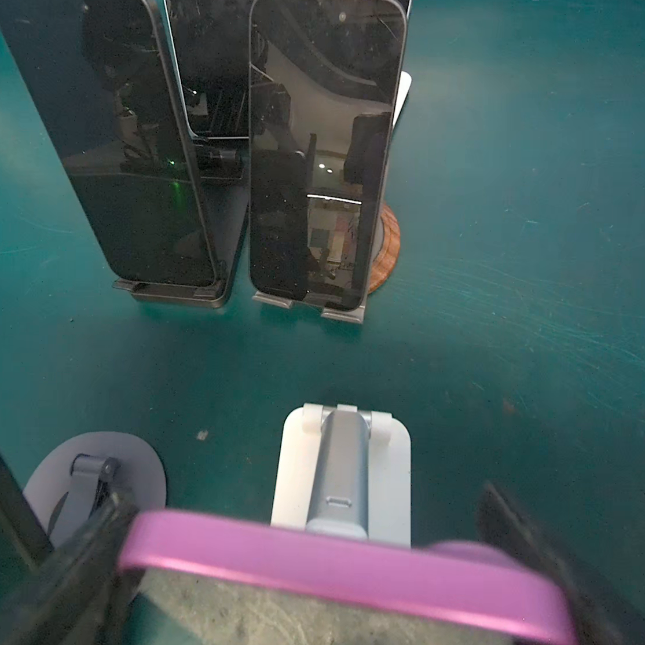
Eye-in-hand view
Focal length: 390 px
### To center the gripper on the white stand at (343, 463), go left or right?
right

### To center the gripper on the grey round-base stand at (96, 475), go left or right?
left

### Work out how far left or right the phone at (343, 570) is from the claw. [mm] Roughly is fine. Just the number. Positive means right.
7

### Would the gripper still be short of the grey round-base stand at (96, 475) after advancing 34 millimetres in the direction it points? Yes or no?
Yes

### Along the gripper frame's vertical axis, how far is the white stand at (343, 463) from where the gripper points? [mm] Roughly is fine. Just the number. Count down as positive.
46

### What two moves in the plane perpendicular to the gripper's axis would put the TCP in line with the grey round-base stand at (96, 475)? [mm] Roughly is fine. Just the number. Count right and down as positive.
-104, 87

